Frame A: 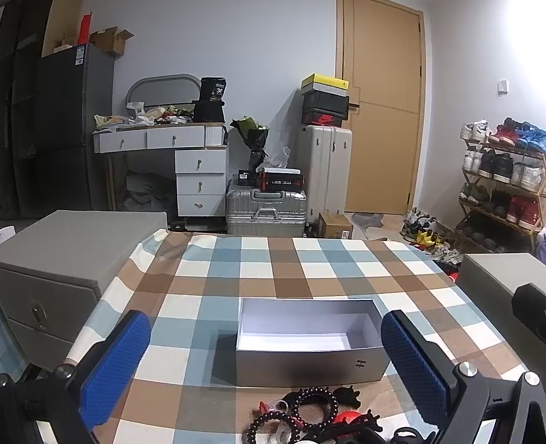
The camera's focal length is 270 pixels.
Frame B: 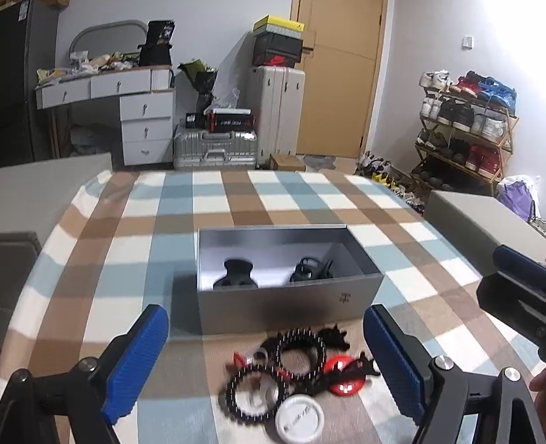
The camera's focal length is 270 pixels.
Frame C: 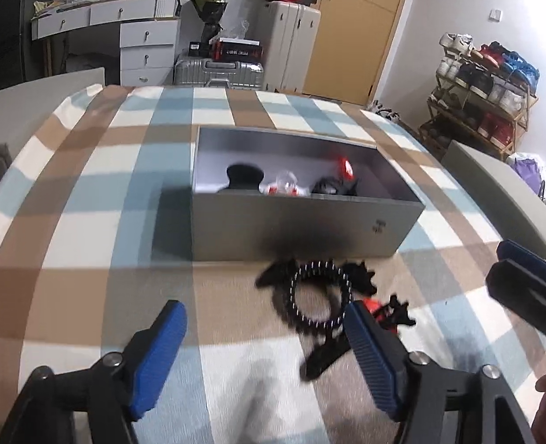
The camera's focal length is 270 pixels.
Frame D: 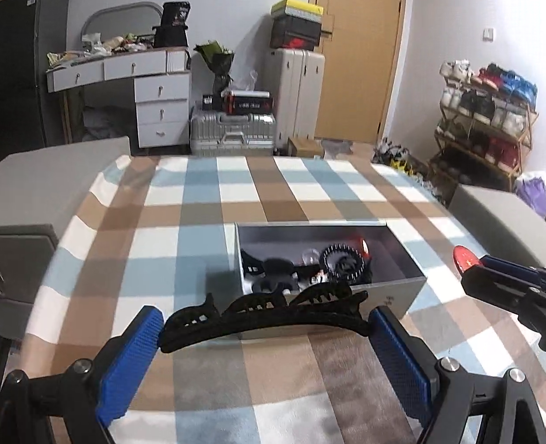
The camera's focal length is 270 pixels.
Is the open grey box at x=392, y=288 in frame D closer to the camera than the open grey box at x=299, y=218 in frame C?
nope
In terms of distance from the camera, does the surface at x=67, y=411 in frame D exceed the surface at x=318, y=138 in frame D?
nope
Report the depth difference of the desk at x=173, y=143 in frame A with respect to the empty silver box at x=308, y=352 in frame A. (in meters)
1.4 m
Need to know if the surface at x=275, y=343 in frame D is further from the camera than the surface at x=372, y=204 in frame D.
nope
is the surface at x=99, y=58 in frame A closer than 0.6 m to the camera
nope
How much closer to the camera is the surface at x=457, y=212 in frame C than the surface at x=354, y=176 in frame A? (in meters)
2.0 m
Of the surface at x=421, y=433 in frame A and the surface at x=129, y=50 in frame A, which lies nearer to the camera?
the surface at x=421, y=433 in frame A
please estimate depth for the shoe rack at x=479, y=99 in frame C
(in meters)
1.1 m
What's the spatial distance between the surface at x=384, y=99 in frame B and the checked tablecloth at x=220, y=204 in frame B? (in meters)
2.4 m
